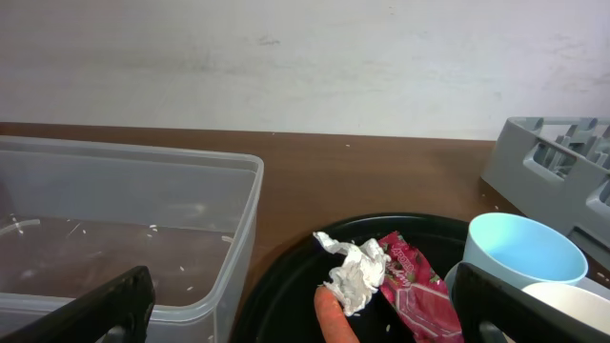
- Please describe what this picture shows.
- A clear plastic bin, a black tray holding crumpled white paper, a red wrapper and an orange carrot-like item, a light-blue cup, a white cup or bowl and a grey rack sit on a brown table, with dark gripper fingers at the bottom edges.
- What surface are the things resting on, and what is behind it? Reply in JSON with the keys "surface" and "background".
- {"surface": "brown table", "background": "plain white wall"}
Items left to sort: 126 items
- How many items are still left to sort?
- 126 items
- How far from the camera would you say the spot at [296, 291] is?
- Approximately 29.6 centimeters
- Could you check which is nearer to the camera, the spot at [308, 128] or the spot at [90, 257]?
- The spot at [90, 257]
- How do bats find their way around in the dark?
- Many bats use echolocation, making sounds and listening for the echoes.
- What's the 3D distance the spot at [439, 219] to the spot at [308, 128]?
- Approximately 33.3 centimeters
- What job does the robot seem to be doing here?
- clearing or sorting tabletop items
